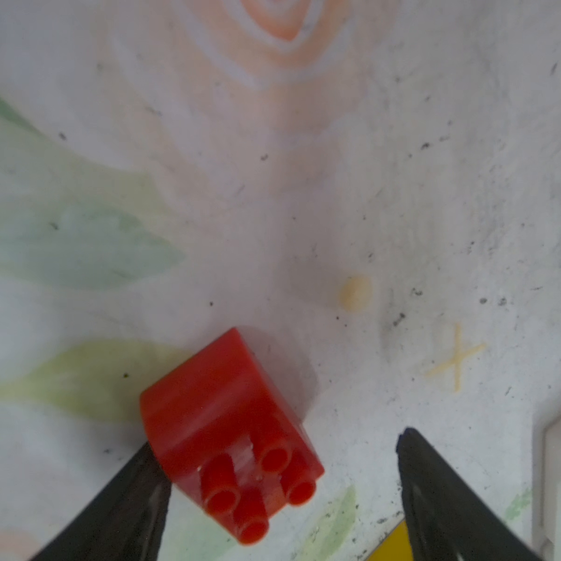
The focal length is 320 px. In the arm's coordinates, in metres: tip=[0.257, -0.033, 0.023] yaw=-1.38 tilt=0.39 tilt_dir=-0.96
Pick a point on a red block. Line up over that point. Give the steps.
Red block: at (228, 439)
Where the gripper would land: (285, 452)
Error right in the image ≈ -0.018 m
Error up in the image ≈ 0.015 m
Image right, in the arm's axes = (cos(yaw), sin(yaw)) = (cos(-1.38), sin(-1.38)) = (0.190, -0.982)
Image up, in the arm's axes = (-sin(yaw), cos(yaw)) = (0.982, 0.190)
Move = error right · image right + error up · image up = -0.018 · (0.190, -0.982) + 0.015 · (0.982, 0.190) = (0.011, 0.021) m
Goal = tip + move = (0.257, -0.033) + (0.011, 0.021) = (0.268, -0.012) m
Length of the move = √(0.011² + 0.021²) = 0.024 m
Lined up before the move (within 0.02 m)? 0.024 ≥ 0.02, so no
